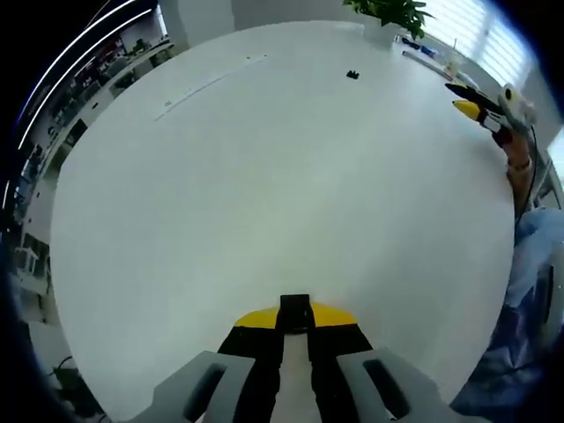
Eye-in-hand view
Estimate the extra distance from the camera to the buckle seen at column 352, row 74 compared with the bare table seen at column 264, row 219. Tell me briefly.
Roughly 0.099 m farther from the camera.
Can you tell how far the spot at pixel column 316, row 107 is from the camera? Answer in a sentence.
Its depth is about 0.201 m.
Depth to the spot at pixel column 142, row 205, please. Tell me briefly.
Looks like 0.156 m.
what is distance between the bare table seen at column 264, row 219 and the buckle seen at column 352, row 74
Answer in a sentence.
It's about 0.308 m.
